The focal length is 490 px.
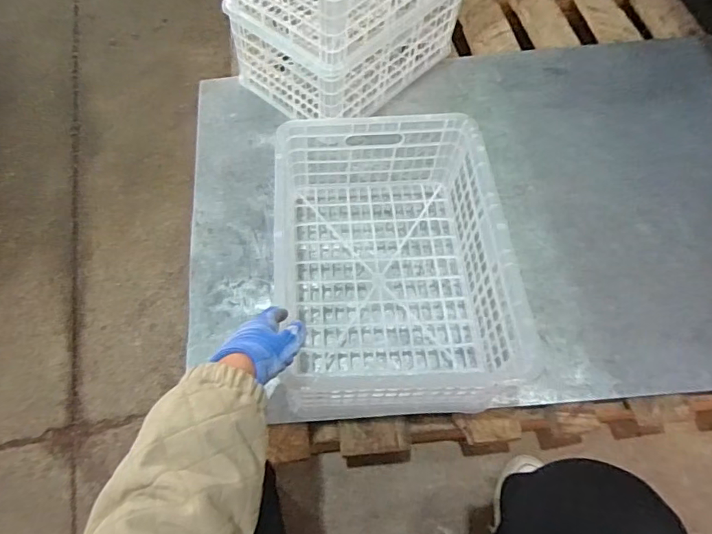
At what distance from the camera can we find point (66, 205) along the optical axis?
1.089 metres

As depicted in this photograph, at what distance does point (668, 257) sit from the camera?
907mm

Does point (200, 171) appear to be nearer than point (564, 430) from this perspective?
No

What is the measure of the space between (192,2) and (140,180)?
60.9 centimetres

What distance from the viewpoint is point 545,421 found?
0.755m

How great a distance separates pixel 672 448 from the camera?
0.858 metres

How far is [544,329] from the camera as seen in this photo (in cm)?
81.2

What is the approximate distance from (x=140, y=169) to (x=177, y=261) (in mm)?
252

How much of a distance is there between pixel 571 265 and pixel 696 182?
31.6 cm

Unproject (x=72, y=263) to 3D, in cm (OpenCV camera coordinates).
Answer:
(-59.0, -0.8, 95.0)

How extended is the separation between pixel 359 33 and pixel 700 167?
2.259 feet

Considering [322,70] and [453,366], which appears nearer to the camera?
[453,366]

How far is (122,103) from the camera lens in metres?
1.107

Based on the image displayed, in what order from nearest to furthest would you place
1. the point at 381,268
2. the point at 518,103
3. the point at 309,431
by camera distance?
the point at 309,431, the point at 381,268, the point at 518,103

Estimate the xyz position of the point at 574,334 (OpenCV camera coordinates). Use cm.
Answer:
(33.3, 10.4, 81.7)

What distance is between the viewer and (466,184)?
0.804 metres

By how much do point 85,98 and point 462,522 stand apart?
1.198 metres

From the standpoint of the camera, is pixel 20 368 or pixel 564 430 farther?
pixel 20 368

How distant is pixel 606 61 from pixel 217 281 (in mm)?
939

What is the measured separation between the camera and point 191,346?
30.08 inches

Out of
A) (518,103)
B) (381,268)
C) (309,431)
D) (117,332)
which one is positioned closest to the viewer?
(309,431)

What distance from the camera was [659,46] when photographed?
1139 mm

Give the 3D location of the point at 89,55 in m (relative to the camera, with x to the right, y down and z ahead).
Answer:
(-0.693, -0.548, 1.179)
